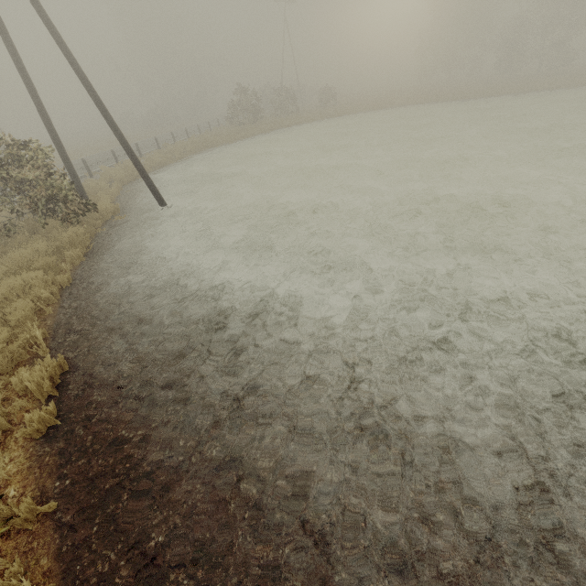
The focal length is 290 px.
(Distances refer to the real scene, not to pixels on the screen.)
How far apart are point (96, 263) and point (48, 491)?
20.1 ft

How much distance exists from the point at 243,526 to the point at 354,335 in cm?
279

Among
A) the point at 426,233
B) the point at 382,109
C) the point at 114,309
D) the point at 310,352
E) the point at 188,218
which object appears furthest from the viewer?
the point at 382,109

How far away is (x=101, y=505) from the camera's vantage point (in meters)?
2.95

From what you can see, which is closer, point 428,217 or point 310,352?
point 310,352

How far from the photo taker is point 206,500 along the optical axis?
2883 mm

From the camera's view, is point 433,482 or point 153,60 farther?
point 153,60

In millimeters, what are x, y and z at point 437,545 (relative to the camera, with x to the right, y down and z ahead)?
(1196, 2092, 2430)

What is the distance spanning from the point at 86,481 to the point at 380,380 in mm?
3550

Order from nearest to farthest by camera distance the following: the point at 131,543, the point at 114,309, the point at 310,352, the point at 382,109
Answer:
1. the point at 131,543
2. the point at 310,352
3. the point at 114,309
4. the point at 382,109

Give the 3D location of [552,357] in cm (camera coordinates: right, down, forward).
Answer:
(344, 86, 388)

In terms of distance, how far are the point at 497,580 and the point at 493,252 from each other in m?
5.76

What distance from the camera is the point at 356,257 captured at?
666cm

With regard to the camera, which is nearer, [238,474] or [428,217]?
[238,474]

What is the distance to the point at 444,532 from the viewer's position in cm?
249

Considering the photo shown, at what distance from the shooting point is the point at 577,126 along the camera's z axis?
48.5ft

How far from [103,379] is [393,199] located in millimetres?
9157

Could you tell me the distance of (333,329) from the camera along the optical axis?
15.6 feet

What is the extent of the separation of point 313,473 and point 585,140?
17.9 meters

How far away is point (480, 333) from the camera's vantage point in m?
4.36

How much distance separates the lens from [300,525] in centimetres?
264
